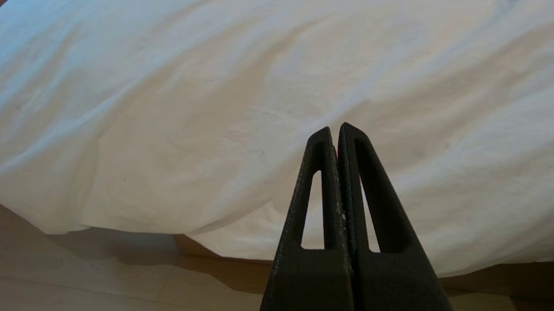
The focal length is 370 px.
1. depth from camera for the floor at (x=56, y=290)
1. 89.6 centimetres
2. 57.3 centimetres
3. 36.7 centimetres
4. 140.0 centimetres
1
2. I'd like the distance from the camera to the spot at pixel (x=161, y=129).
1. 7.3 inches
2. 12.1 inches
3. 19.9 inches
3
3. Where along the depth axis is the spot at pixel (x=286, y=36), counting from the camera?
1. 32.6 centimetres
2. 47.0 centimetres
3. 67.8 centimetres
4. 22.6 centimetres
2
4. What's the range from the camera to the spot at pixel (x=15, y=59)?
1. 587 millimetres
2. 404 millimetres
1
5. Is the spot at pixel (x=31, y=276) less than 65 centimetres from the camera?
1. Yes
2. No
2
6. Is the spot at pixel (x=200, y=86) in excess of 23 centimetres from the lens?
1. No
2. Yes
2
